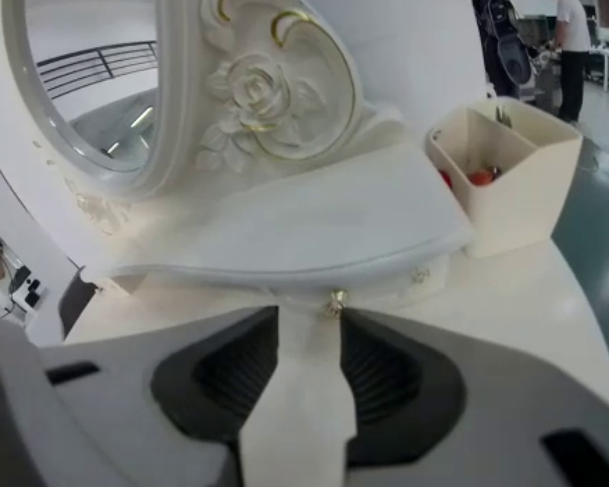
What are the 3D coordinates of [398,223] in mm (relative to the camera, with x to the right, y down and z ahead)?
(61, -12, 129)

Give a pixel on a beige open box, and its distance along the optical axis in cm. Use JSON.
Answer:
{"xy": [506, 180], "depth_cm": 10.8}

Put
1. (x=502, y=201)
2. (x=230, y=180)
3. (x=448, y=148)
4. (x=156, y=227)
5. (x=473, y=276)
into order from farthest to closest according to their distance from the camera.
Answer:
(x=156, y=227)
(x=230, y=180)
(x=448, y=148)
(x=473, y=276)
(x=502, y=201)

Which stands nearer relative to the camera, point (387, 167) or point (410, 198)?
point (410, 198)

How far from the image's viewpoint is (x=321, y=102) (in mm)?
169

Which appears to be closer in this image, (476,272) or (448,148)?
(476,272)

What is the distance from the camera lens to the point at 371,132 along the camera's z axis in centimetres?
18.4

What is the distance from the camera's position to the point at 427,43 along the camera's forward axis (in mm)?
122

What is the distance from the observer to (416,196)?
0.135 m

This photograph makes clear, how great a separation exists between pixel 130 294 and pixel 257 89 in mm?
503

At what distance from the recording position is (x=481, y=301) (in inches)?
5.82

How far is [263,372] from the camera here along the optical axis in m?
0.102

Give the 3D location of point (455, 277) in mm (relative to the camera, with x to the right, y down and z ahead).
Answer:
(139, 36, 171)

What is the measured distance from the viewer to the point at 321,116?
179mm

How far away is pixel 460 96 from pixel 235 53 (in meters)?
0.233

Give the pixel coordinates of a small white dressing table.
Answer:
(294,220)

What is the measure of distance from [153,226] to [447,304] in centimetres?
45.9

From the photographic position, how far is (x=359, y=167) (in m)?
0.188

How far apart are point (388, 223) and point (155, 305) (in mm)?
418
